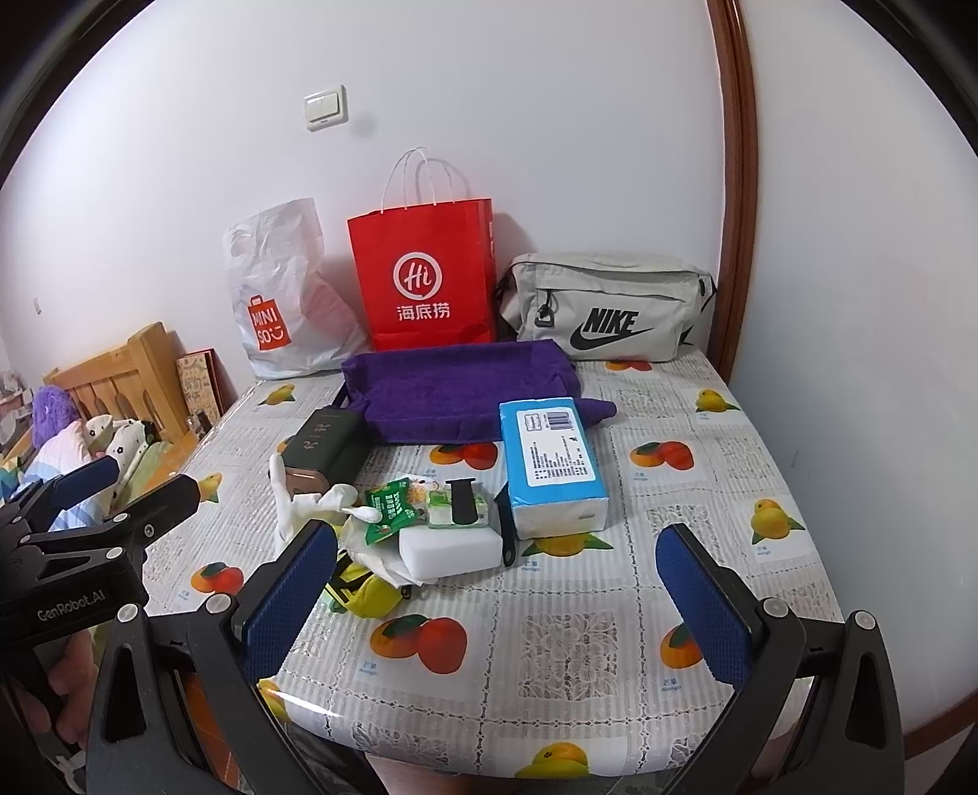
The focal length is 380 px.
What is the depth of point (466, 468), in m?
0.445
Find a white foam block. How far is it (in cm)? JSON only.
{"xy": [433, 553], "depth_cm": 28.8}
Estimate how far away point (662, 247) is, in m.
0.652
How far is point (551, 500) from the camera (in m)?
0.325
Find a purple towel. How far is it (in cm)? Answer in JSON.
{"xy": [426, 395], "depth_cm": 57.1}
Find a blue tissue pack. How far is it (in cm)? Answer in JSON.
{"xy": [558, 495], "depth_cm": 32.8}
